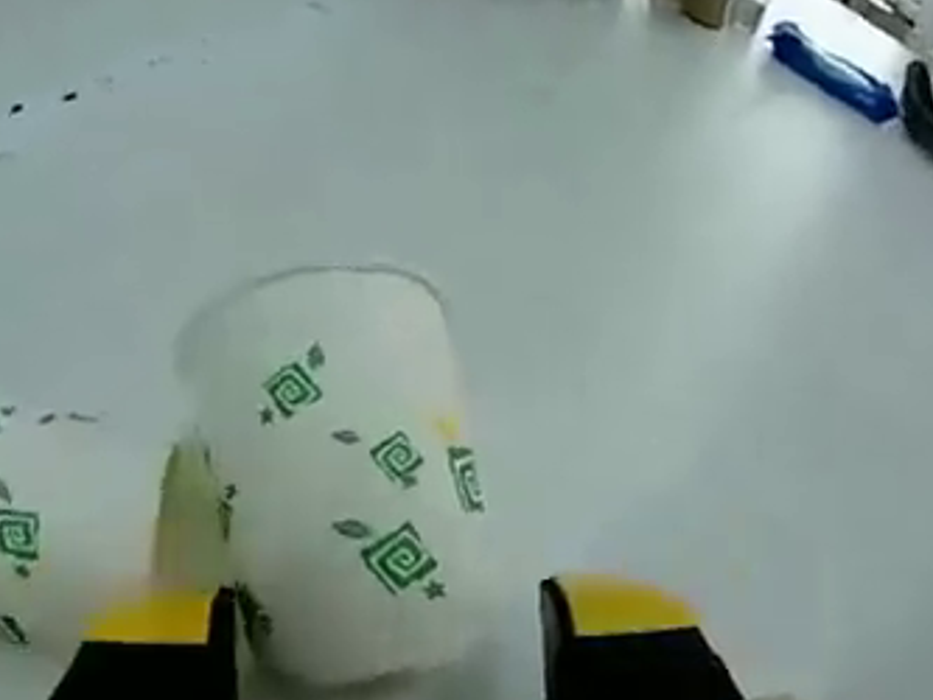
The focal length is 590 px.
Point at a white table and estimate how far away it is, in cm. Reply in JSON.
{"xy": [654, 284], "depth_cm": 23.9}
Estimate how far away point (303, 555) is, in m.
0.090
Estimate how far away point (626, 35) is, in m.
0.452
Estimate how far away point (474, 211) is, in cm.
25.6
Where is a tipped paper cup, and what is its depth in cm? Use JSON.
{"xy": [332, 463], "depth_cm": 9.4}
